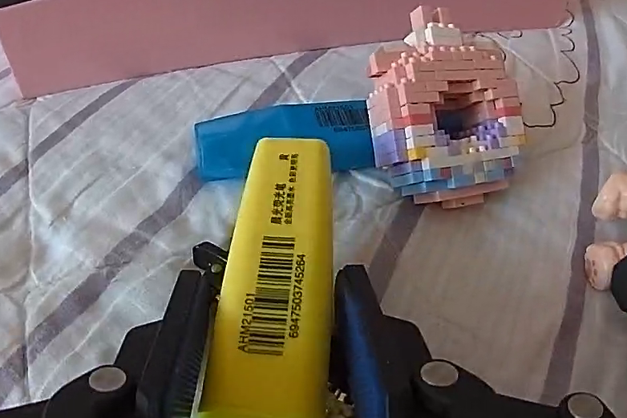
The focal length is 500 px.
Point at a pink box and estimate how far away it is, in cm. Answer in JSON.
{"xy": [280, 4], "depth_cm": 20.0}
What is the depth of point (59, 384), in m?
0.11
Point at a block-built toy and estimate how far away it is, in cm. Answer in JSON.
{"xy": [445, 112], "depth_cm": 14.9}
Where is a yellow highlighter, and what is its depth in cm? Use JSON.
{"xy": [262, 413], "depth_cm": 8.4}
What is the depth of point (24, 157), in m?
0.17
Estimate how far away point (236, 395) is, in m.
0.09
